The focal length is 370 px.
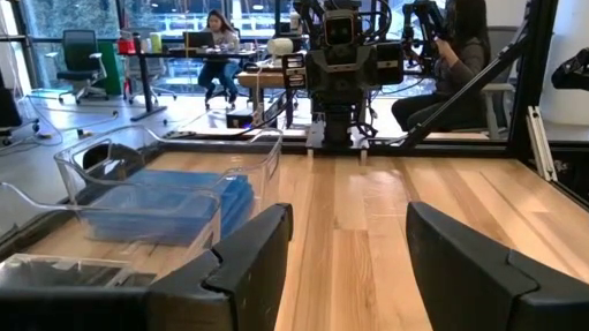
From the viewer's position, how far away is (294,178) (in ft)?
2.193

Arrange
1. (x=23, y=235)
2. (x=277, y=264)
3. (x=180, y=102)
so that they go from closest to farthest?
(x=277, y=264) → (x=23, y=235) → (x=180, y=102)

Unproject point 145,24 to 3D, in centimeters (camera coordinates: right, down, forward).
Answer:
(-170.4, -161.6, 433.1)

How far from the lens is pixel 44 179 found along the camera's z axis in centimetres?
287.9

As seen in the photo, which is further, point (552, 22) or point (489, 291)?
point (552, 22)

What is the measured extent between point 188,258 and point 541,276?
422 millimetres

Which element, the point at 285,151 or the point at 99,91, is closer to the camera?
the point at 285,151

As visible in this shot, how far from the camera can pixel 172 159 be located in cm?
76.7

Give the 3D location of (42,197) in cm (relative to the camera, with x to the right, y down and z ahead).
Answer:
(-168.4, 21.5, 258.3)

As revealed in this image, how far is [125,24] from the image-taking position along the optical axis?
437.0 centimetres

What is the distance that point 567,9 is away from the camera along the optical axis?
3.225 metres

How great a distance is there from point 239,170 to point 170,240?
0.235 meters

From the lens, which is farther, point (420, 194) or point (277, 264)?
point (420, 194)

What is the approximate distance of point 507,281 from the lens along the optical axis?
5.9 centimetres

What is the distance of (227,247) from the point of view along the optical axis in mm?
77

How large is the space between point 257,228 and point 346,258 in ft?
1.200

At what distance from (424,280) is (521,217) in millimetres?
520

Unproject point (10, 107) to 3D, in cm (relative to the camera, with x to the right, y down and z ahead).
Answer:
(-266.5, -54.4, 362.9)

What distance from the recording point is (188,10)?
13.857 feet

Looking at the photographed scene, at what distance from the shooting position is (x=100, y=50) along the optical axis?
4.512m

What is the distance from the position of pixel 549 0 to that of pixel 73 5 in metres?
5.090

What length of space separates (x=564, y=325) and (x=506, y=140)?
0.847 m

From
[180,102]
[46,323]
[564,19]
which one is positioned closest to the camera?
[46,323]
